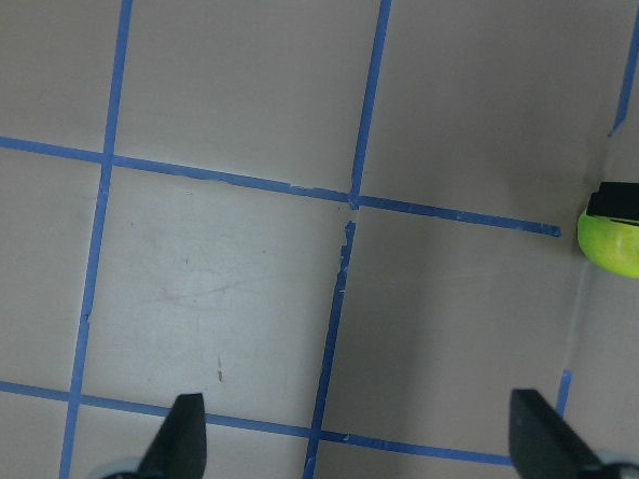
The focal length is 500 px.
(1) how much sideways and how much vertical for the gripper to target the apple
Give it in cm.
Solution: Before approaching the apple, the arm must first move 24.8 cm right and 0.5 cm up.
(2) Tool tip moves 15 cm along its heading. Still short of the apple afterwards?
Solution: yes
